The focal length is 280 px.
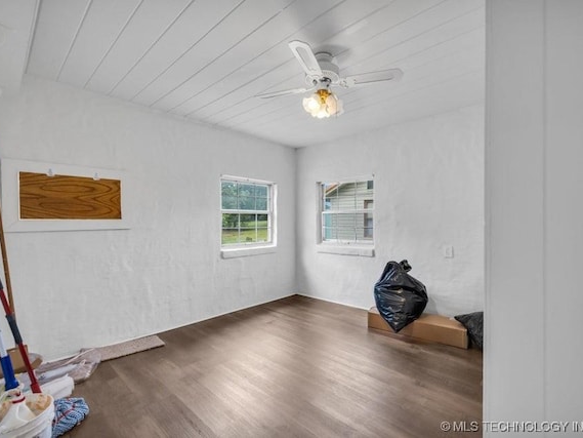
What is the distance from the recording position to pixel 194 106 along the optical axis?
9.76 feet

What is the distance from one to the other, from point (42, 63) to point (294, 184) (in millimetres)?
3250

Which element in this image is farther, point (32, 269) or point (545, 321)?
point (32, 269)

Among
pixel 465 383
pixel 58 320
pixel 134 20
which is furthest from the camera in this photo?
pixel 58 320

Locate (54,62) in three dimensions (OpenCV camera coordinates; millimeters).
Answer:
(-1784, -1185, 2158)

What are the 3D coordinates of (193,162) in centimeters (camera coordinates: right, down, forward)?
(-119, -69, 344)

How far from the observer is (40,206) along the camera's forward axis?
2.41 metres

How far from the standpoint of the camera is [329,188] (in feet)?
14.6

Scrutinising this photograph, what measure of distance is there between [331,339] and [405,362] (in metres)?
0.77

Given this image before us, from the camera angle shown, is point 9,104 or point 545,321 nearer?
point 545,321

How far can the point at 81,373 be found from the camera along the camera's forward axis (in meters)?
2.24

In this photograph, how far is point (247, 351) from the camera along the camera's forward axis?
2668 millimetres

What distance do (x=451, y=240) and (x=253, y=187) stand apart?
275cm

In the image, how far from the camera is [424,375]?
217 centimetres

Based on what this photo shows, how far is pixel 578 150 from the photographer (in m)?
0.82

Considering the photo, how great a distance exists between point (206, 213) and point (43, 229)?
1.55 m

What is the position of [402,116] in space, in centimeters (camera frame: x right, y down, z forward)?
(130, -120, 324)

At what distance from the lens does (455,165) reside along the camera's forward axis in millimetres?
3090

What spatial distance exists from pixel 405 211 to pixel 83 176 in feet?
11.4

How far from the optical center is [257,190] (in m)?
4.34

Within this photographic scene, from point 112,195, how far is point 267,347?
7.03 feet

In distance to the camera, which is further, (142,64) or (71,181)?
(71,181)

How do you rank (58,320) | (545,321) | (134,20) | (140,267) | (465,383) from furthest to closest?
(140,267)
(58,320)
(465,383)
(134,20)
(545,321)
